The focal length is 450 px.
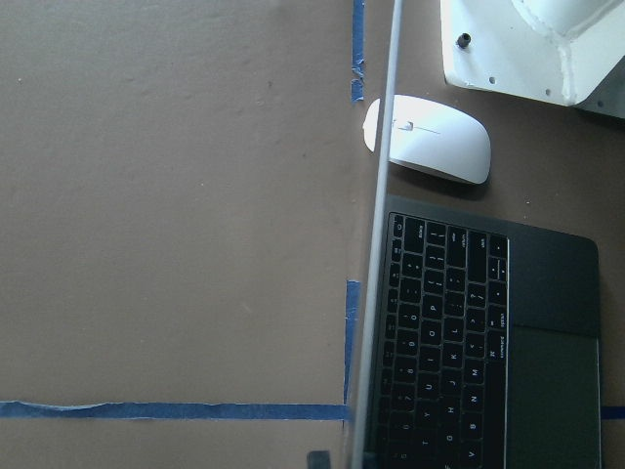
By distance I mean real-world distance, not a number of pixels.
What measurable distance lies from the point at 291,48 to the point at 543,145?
0.240m

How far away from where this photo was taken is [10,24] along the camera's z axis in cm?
30.7

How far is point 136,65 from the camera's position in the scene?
0.325 m

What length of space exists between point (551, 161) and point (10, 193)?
0.425 meters

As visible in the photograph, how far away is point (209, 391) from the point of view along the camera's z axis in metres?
0.293

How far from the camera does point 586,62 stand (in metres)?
0.412

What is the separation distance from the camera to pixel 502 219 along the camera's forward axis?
38.1cm

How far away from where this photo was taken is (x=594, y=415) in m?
0.354

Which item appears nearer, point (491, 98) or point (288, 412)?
point (288, 412)

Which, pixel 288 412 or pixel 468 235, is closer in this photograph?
pixel 288 412

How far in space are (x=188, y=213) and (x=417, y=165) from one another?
0.177 m

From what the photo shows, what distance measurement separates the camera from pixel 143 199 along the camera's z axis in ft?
1.007

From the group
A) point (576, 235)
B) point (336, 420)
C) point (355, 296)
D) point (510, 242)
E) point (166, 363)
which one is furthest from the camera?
point (576, 235)

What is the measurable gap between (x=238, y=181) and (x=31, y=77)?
0.502 ft

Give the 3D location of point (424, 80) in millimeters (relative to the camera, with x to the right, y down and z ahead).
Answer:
(96, -134, 390)

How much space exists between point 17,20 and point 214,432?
307mm

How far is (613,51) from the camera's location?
0.388 meters

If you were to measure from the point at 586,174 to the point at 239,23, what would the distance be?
0.332m

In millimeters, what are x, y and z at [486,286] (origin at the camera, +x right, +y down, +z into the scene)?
(132, 38, 346)

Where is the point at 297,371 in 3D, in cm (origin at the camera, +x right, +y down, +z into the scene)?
(-1.1, 9.2, 31.0)

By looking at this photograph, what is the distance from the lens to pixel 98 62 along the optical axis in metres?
0.318

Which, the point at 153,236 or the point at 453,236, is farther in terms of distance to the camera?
the point at 453,236

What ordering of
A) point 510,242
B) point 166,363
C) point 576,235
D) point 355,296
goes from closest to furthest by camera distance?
point 166,363 < point 355,296 < point 510,242 < point 576,235
